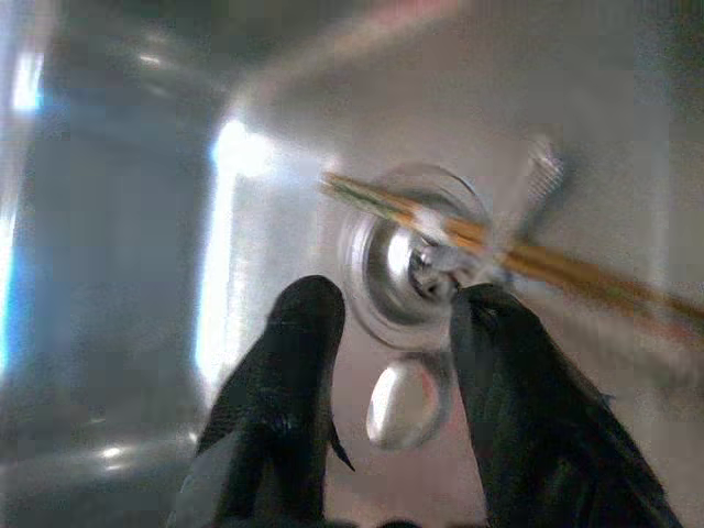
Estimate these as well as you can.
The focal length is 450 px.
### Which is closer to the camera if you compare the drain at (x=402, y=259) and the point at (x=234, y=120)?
The drain at (x=402, y=259)

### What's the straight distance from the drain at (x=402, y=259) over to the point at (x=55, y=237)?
9.0 inches

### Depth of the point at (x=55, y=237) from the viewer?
11.6 inches

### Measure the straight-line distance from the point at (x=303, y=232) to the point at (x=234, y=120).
4.6 inches

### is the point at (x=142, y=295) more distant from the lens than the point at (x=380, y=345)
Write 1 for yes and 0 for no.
1

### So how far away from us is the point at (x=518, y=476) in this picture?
2.6 inches

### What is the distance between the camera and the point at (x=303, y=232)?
12.5 inches

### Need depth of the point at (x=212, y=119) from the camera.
13.8 inches

